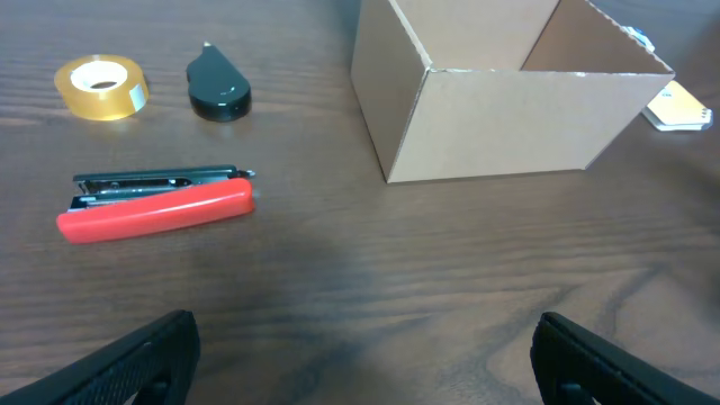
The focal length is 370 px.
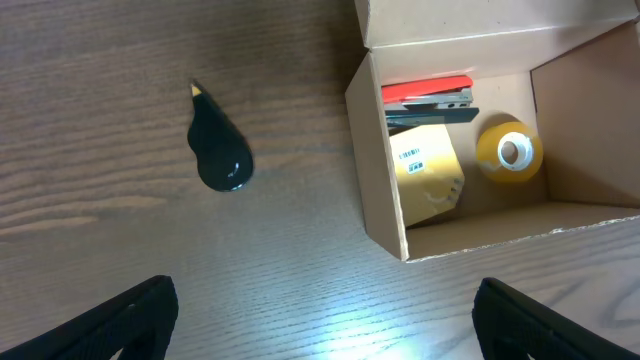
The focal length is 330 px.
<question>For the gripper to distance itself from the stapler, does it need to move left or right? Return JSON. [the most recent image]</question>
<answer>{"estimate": "left"}</answer>
